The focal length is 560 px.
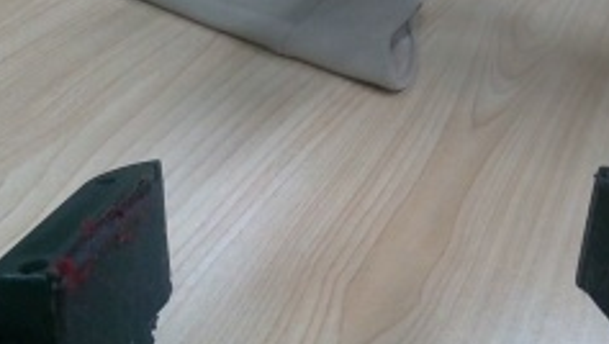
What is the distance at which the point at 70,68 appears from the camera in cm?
24.1

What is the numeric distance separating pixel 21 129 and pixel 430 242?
15.8 centimetres

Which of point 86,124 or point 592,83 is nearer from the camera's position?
point 86,124

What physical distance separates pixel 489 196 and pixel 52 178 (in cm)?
16.4

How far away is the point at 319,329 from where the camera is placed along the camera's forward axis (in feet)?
0.56

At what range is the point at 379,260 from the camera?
0.632 ft

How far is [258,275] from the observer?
18.3 cm

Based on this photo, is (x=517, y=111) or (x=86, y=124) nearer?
(x=86, y=124)

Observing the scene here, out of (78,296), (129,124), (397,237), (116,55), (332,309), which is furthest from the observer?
(116,55)

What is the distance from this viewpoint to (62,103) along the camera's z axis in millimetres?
226

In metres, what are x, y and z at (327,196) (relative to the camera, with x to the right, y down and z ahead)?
(0.009, 0.009, 0.209)

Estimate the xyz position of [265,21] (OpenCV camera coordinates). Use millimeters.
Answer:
(-18, -72, 268)

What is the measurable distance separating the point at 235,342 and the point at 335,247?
4.9 cm

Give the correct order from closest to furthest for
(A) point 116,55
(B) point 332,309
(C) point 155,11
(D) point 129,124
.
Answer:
(B) point 332,309 < (D) point 129,124 < (A) point 116,55 < (C) point 155,11

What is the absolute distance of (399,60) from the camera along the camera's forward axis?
10.43 inches

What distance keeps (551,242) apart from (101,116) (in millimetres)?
181

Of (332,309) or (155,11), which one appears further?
(155,11)

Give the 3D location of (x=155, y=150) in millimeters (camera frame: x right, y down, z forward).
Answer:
(-57, -8, 215)

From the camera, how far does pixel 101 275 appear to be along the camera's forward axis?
7.6 centimetres

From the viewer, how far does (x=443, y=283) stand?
0.620 feet

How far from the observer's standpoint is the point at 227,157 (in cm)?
21.7

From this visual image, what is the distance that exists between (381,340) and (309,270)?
3.3 cm

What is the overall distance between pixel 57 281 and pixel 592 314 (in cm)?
18.0
